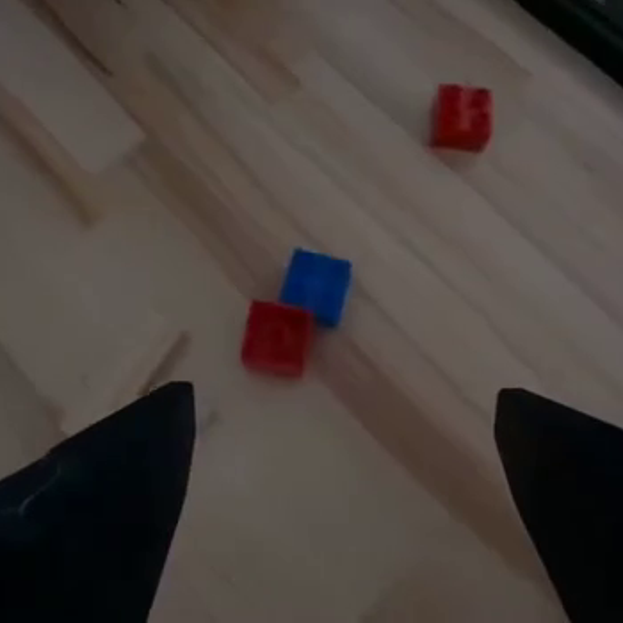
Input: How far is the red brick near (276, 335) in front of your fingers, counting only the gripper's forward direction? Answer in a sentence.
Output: The gripper's remaining advance to be level with the red brick near (276, 335) is 16.7 cm.
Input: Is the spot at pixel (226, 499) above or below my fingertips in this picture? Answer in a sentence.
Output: In the picture, the spot at pixel (226, 499) is below the fingertips.
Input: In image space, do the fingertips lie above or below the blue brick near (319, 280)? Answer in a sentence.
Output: The fingertips appear below the blue brick near (319, 280) in the image.
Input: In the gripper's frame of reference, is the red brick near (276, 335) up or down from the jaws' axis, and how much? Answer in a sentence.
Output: The TCP, moving up or down in the tool frame to center on the red brick near (276, 335), needs to go 5.8 cm down.
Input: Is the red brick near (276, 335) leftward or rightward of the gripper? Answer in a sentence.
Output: From the hand's current position, the red brick near (276, 335) is to the left.
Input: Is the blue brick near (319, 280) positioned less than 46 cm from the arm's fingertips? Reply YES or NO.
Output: YES.
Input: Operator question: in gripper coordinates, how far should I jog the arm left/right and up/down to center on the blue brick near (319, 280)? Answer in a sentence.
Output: The alignment correction needed for the blue brick near (319, 280) in gripper coordinates is 0.1 cm right and 3.6 cm down.
